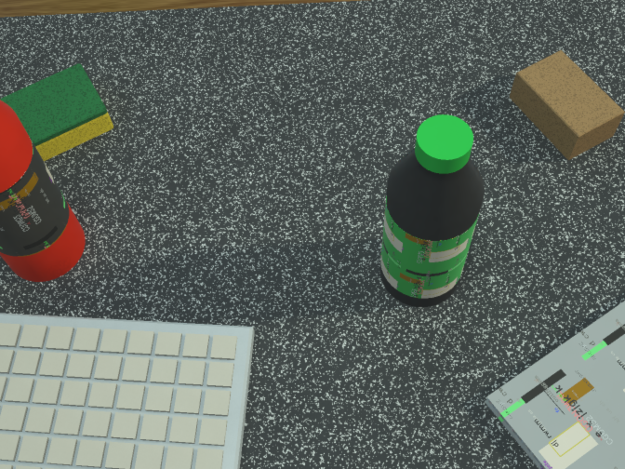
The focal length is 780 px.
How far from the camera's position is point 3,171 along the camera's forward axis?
45.6 cm

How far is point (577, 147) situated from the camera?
0.589 m

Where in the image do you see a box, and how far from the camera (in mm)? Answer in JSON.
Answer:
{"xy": [565, 104], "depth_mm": 589}

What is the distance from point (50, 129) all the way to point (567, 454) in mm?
437

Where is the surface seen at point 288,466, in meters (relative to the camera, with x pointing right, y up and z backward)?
(-0.015, -0.147, -0.495)

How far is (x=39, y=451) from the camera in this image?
48.7 centimetres

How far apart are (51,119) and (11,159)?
0.519 ft

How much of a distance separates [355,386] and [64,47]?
397 millimetres

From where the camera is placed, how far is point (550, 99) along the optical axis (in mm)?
592

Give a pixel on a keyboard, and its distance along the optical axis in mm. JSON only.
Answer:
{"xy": [48, 392], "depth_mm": 506}

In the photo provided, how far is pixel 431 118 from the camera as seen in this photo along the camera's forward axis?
428mm

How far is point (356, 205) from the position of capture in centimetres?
58.9

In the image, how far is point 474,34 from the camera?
0.668 meters

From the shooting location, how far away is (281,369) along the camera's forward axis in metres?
0.526

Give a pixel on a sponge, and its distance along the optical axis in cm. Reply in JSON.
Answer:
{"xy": [60, 111], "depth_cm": 61.0}

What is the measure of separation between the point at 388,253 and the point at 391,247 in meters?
0.013

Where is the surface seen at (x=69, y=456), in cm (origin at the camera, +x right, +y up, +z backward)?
(-15.3, -14.0, -48.5)
